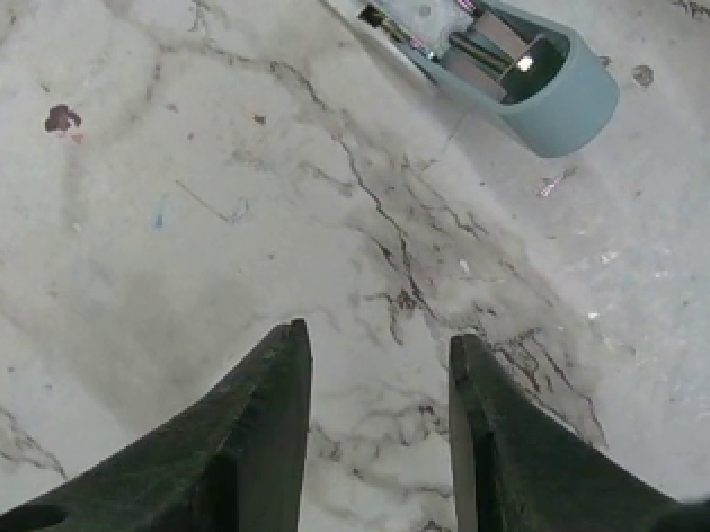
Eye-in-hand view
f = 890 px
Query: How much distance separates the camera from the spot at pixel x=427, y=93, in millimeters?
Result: approximately 233 mm
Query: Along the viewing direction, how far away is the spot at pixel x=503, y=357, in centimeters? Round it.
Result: approximately 24 cm
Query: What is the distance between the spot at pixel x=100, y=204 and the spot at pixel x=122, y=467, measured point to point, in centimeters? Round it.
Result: approximately 16 cm
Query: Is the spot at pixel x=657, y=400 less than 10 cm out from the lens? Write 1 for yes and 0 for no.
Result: 0
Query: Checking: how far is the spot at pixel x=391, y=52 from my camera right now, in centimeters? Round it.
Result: approximately 23 cm
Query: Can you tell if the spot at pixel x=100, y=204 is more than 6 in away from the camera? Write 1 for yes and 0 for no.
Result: 1
